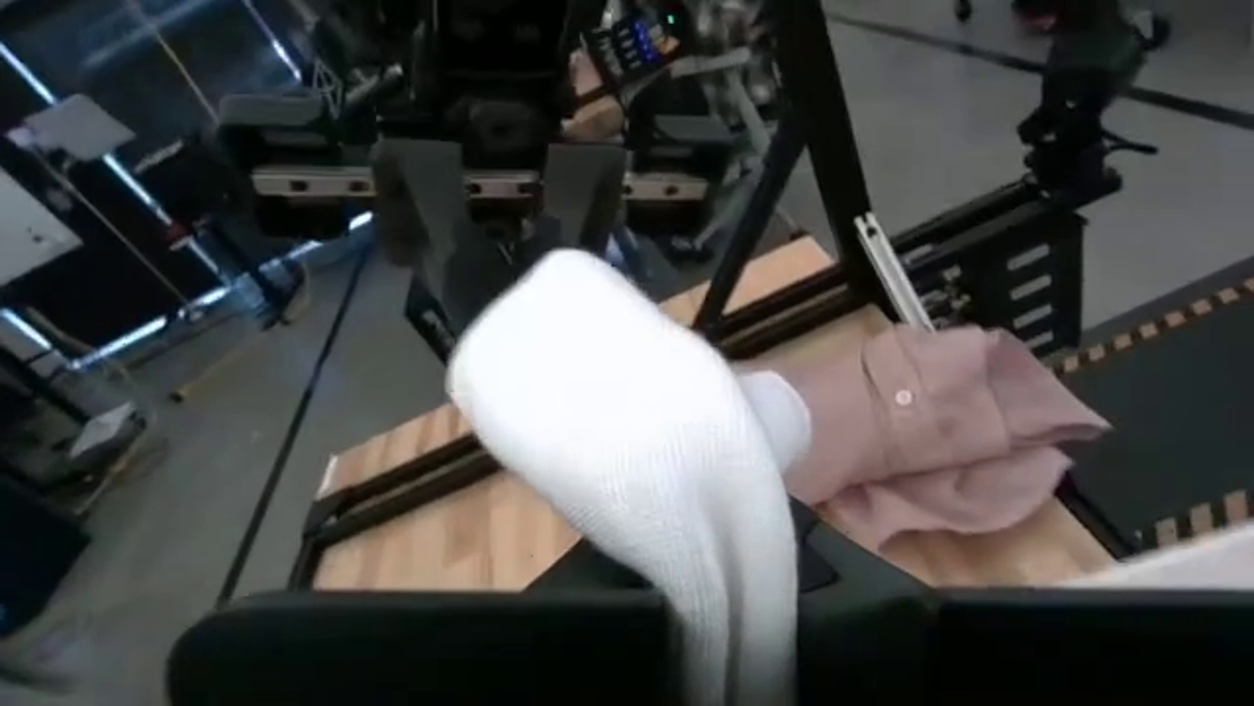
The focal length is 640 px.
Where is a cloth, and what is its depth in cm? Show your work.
Position in the image: (937, 412)
Edge pixels: (904, 327), (970, 532)
Span in pixels = √((970 - 904)² + (532 - 327)²) = 215 px
True span ≈ 17.1 cm
Distance from the camera = focal length · true span / span in pixels = 640 · 17.1 / 215 = 50.9 cm
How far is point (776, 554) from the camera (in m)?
0.07
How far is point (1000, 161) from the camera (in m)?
2.17
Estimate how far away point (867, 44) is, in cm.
345.6
